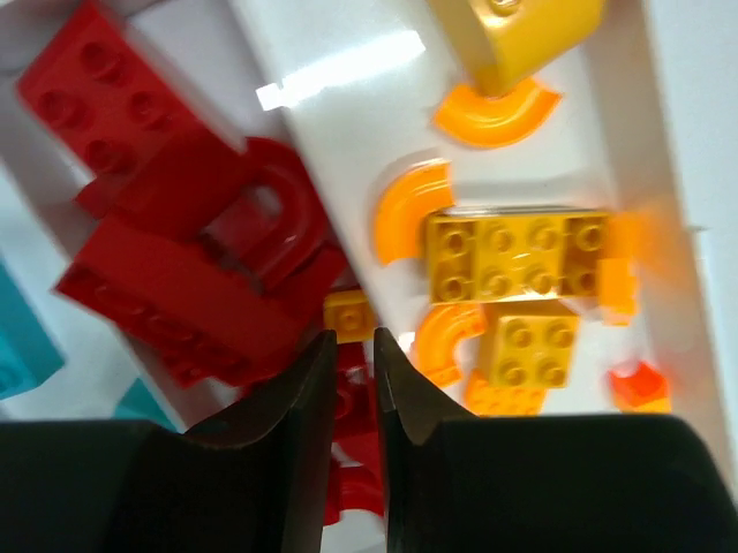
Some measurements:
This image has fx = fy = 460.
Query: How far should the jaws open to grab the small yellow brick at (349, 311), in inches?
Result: 0.7 inches
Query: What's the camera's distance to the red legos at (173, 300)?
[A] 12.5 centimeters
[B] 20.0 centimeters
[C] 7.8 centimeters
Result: [A]
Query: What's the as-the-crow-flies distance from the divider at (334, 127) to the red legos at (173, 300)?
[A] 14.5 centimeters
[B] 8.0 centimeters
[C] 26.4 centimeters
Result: [B]
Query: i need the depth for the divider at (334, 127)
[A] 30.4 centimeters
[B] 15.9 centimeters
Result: [B]
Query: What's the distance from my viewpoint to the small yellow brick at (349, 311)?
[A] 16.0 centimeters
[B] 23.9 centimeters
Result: [A]
